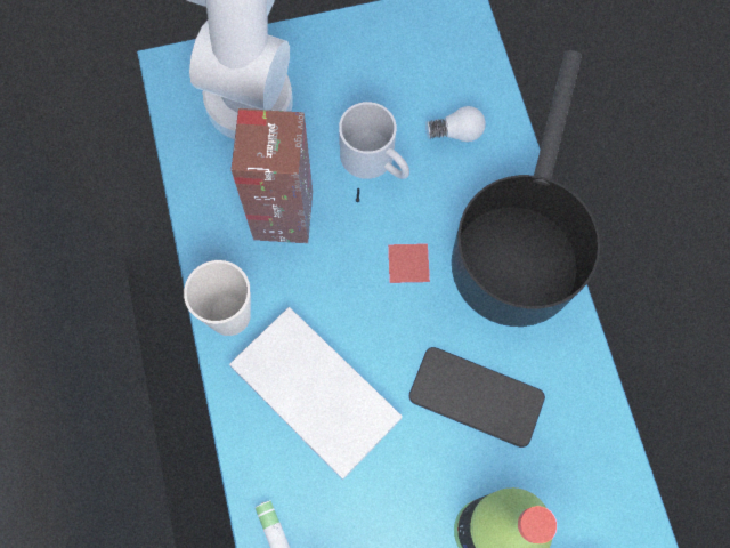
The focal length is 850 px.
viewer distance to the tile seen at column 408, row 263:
110.4 cm
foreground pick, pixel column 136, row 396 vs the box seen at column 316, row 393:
the box seen at column 316, row 393
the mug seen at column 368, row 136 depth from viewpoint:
115.7 cm
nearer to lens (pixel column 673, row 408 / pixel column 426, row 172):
pixel column 426, row 172
